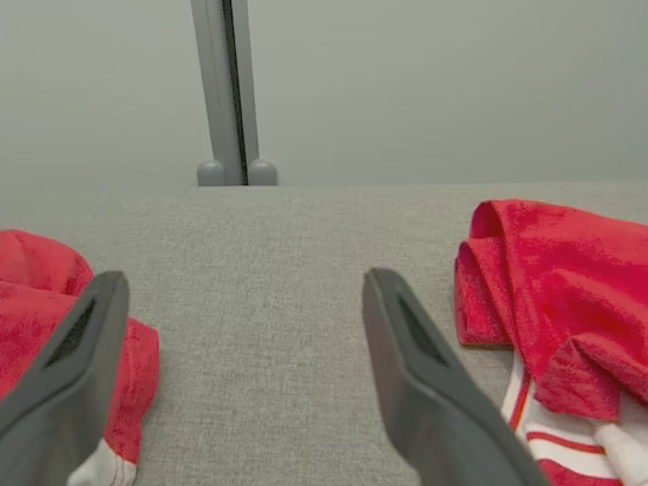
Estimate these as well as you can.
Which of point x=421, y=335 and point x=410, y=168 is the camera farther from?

Point x=410, y=168

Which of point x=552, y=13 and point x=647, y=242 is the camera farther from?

Point x=552, y=13

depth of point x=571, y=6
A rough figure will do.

Approximately 67 cm

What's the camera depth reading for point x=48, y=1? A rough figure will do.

Approximately 68 cm

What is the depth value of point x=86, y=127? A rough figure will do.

Approximately 77 cm

